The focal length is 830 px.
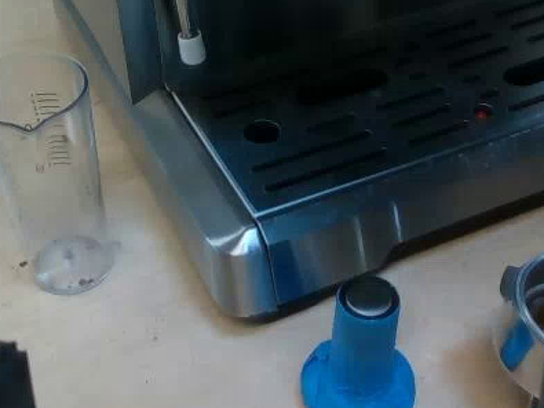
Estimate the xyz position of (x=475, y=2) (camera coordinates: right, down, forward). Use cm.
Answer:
(12.4, -12.2, 51.0)

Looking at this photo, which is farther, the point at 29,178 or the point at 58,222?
the point at 58,222

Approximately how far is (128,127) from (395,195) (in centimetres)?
15.9

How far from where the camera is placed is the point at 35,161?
350 mm

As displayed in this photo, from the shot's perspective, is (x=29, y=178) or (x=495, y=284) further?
(x=495, y=284)

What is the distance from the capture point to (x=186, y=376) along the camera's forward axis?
1.262 feet

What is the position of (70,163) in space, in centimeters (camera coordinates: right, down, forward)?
(-8.7, -1.8, 36.2)

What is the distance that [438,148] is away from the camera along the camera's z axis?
41.5cm

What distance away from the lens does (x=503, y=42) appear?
48.2cm

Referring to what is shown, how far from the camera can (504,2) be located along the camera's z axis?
1.678 feet

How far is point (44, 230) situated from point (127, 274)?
0.189 feet

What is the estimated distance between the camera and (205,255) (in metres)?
0.382

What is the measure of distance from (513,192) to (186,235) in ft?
0.548

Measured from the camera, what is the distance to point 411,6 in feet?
1.618

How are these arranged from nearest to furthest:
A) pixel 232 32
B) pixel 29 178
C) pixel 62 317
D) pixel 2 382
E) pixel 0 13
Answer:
pixel 2 382 → pixel 29 178 → pixel 62 317 → pixel 232 32 → pixel 0 13

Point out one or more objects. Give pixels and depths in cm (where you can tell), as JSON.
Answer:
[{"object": "blue tamper", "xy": [358, 371], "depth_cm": 34.2}, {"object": "clear measuring glass", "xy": [42, 178]}]

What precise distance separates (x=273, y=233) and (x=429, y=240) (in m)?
0.109

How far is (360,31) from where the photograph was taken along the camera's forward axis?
486mm
